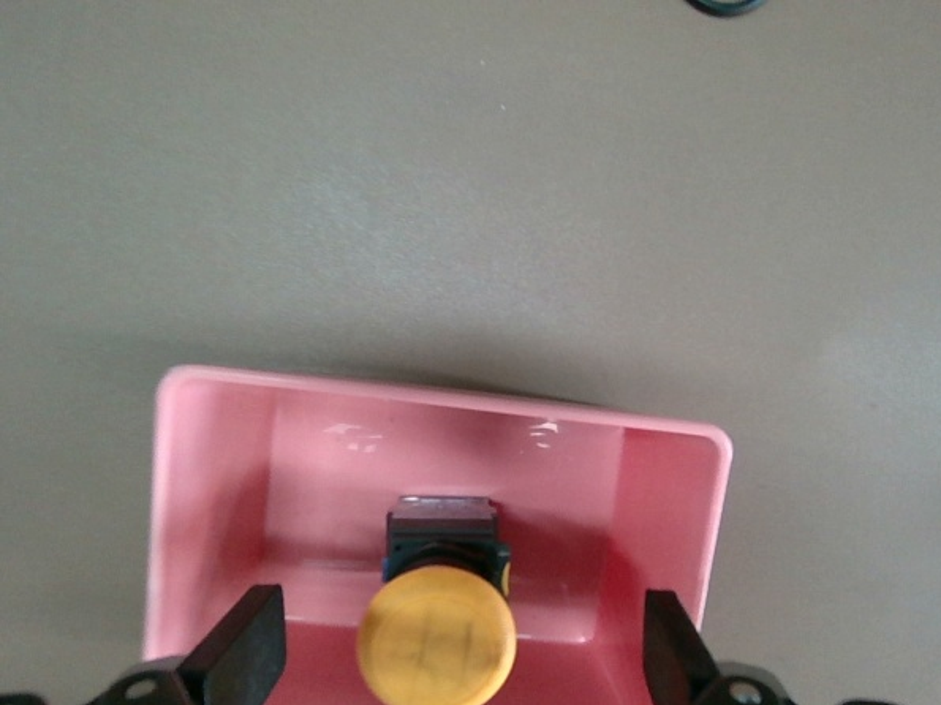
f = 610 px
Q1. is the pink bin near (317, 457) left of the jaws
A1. Yep

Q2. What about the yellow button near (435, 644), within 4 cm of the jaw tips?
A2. Yep

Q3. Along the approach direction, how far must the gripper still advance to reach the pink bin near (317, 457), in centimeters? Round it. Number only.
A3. 6

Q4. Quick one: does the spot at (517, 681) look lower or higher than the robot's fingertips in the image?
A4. Lower

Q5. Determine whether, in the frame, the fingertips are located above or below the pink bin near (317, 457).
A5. Below

